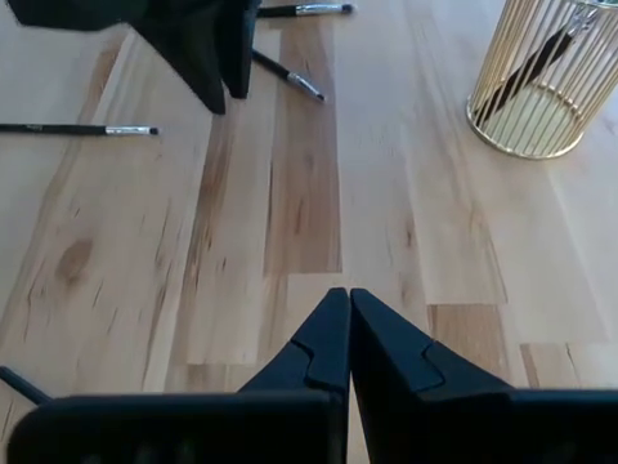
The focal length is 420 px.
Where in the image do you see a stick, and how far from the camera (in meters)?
[534,67], 0.232 meters

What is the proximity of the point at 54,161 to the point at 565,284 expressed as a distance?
32.5cm

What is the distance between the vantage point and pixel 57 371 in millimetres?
207

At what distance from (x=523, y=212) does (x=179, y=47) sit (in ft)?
0.715

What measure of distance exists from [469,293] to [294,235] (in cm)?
10.2

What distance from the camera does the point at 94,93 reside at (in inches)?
12.54

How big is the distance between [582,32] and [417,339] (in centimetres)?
21.4

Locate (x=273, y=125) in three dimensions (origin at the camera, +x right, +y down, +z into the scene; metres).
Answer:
(-0.025, -0.075, 0.296)

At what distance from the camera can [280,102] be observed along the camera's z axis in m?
0.308

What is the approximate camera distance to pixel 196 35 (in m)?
0.215

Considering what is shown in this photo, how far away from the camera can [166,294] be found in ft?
0.749

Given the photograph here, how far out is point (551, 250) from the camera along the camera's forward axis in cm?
23.7

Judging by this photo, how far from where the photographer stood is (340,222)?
0.251m

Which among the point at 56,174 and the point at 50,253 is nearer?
the point at 50,253

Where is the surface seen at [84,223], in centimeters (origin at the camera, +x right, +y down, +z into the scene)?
(-13.6, -0.5, 25.4)

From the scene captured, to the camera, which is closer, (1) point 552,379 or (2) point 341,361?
(2) point 341,361

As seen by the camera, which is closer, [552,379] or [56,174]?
[552,379]

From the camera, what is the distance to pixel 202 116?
302 millimetres
